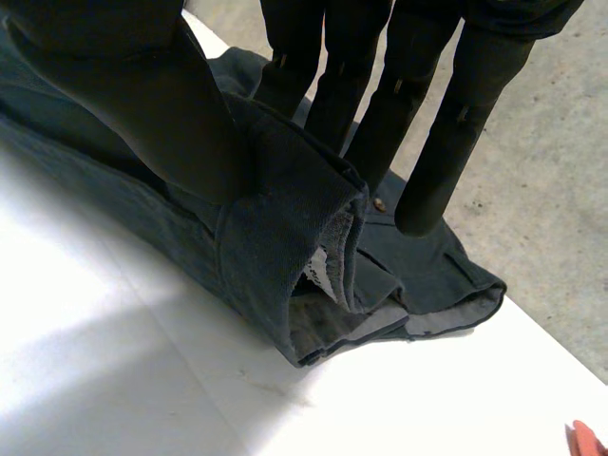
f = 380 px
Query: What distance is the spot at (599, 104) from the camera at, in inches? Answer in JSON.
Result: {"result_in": 19.8}
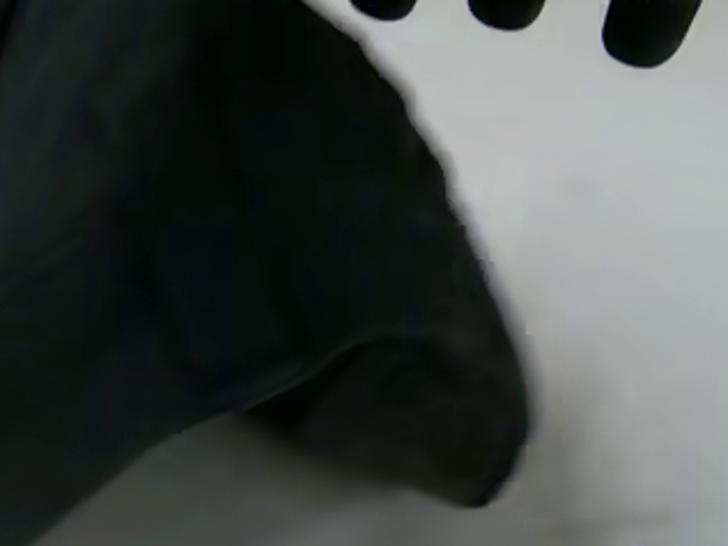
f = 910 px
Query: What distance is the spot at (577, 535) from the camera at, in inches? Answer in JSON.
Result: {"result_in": 12.6}
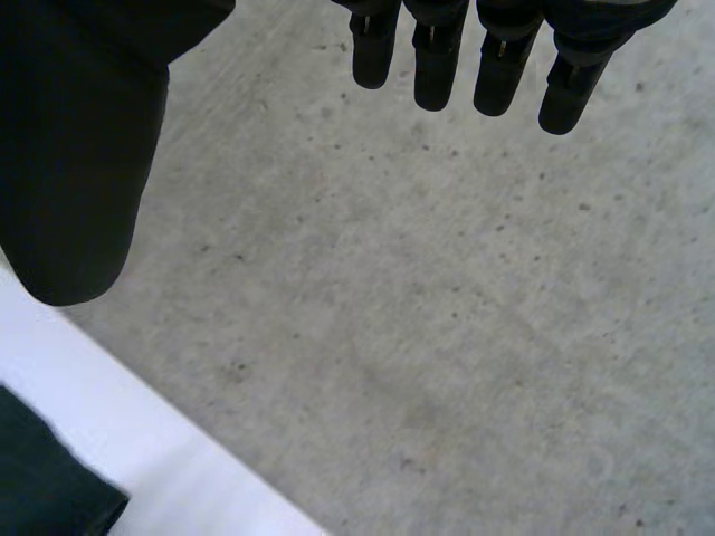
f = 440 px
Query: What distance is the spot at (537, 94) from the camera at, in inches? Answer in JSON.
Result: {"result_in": 19.4}
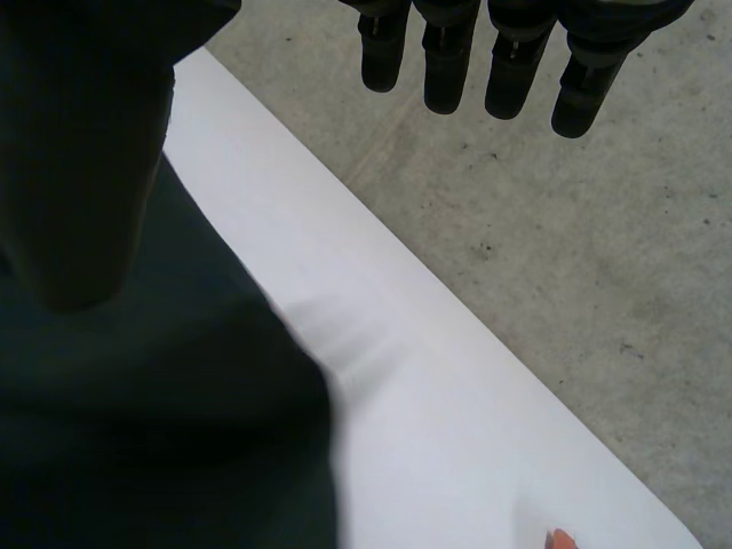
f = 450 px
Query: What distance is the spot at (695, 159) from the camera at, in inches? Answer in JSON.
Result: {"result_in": 18.8}
